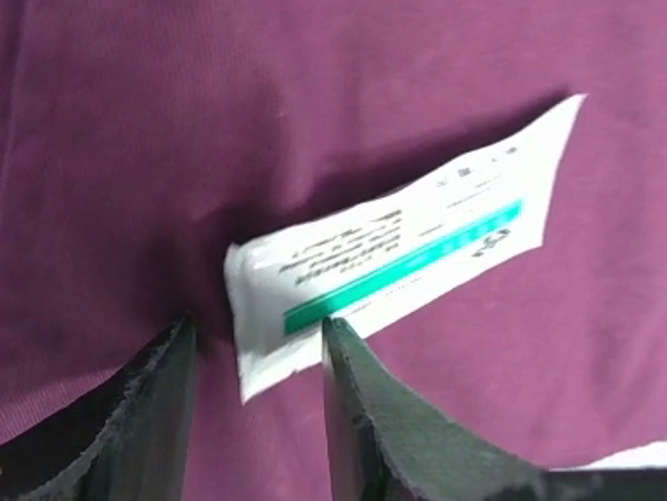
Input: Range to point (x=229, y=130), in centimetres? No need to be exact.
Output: Maybe 12 centimetres.
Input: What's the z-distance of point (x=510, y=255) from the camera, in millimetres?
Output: 187 millimetres, roughly.
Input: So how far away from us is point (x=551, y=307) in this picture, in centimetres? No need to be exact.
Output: Estimated at 22 centimetres.
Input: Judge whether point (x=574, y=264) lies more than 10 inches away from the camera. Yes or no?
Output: No
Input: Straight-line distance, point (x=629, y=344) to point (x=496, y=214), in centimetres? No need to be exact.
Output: Roughly 13 centimetres.
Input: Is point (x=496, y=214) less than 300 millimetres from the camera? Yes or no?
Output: Yes
